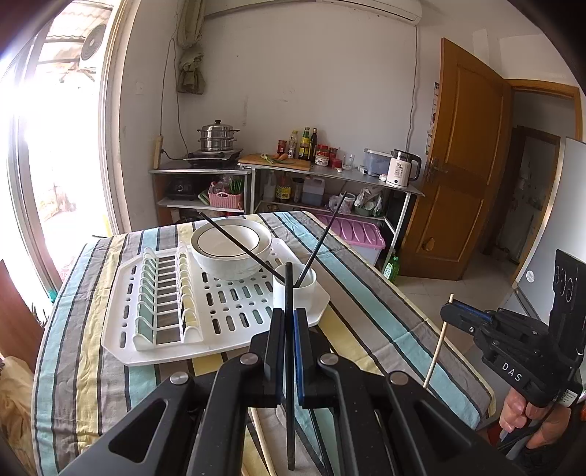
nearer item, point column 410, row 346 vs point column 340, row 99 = point column 410, row 346
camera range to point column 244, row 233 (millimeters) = 449
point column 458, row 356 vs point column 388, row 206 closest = point column 458, row 356
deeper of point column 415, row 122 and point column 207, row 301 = point column 415, row 122
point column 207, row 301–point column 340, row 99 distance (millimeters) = 1695
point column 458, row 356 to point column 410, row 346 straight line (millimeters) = 114
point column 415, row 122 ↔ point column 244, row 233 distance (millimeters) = 1778
